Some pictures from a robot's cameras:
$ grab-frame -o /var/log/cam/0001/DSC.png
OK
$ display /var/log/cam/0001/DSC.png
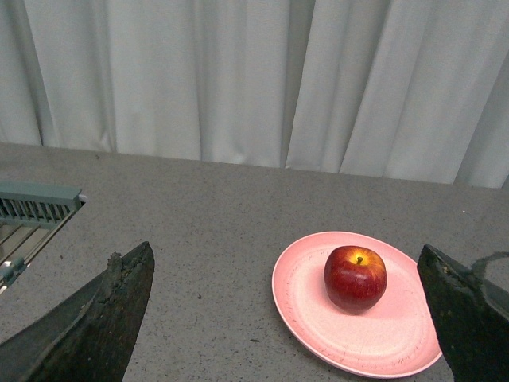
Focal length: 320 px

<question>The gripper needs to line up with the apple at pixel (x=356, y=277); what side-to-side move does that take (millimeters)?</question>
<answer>right 112 mm</answer>
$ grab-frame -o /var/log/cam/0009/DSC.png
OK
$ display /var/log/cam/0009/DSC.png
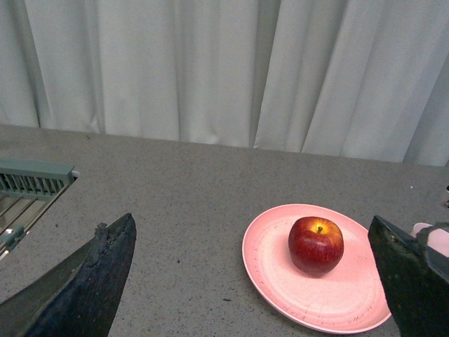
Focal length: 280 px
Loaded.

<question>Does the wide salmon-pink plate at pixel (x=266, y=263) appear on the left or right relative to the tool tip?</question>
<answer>right</answer>
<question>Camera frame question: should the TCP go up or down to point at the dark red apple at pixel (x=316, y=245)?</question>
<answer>down</answer>
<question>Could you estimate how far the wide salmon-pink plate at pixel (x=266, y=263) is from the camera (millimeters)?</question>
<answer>around 425 mm</answer>
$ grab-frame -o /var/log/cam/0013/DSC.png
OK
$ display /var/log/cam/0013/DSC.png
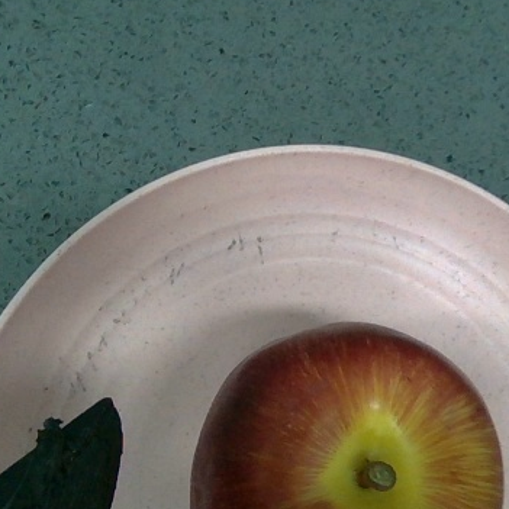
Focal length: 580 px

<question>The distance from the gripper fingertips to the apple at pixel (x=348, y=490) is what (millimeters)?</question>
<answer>around 25 mm</answer>
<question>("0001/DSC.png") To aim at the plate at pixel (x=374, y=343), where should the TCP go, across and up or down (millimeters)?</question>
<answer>right 133 mm / down 274 mm</answer>
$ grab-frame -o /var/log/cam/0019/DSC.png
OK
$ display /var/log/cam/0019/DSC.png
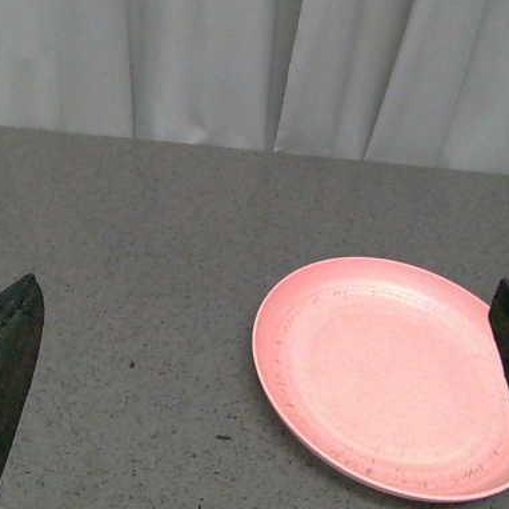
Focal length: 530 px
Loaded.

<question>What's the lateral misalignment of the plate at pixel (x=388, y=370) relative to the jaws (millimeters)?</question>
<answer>right 132 mm</answer>
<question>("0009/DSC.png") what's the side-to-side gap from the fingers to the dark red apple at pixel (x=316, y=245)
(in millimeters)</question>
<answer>right 115 mm</answer>
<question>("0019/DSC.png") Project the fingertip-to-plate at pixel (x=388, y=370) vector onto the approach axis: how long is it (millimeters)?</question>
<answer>around 224 mm</answer>
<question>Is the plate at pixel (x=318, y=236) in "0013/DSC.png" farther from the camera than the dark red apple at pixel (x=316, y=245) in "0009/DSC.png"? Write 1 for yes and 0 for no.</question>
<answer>0</answer>
